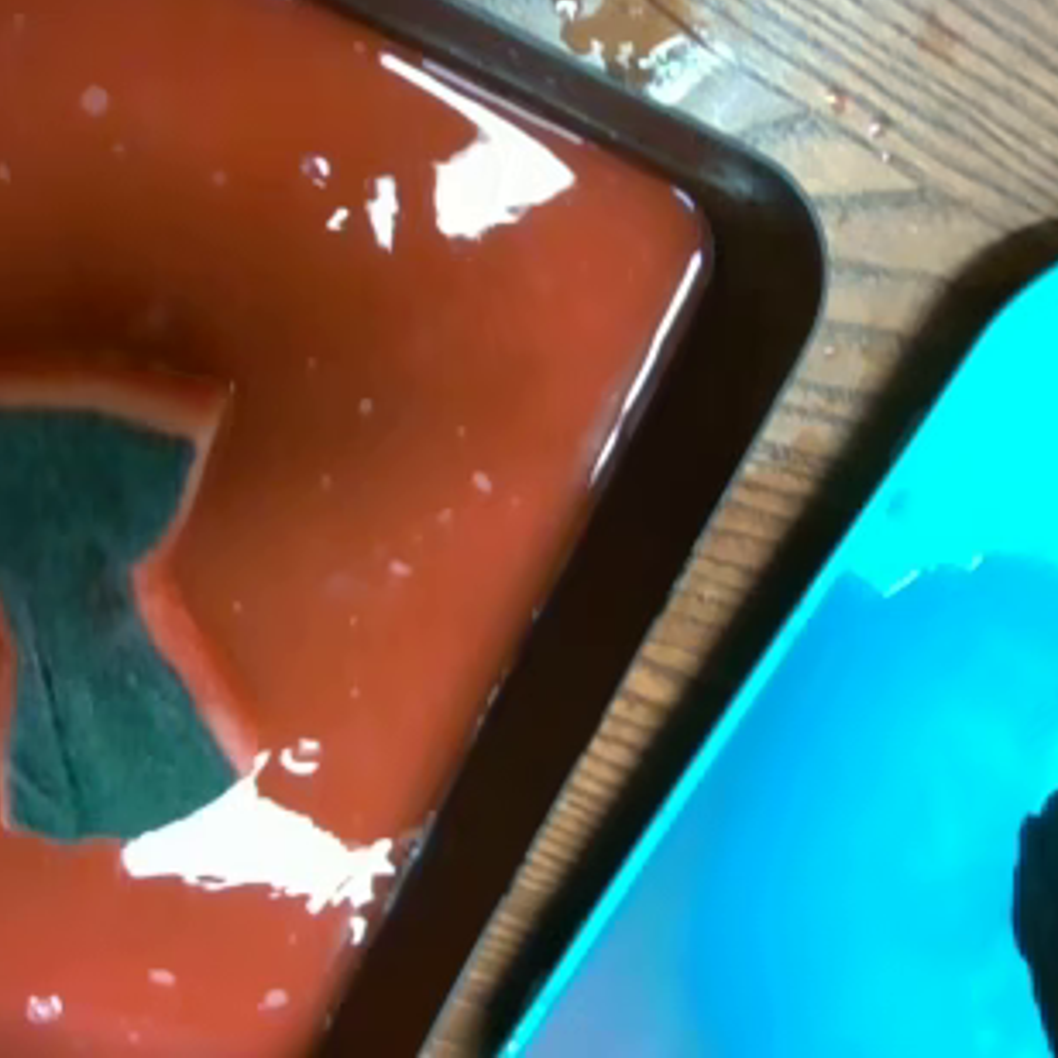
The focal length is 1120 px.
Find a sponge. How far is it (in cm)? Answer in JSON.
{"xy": [60, 444], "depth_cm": 19.2}
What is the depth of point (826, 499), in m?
0.26
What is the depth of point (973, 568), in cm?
27.3
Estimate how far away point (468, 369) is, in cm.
23.2
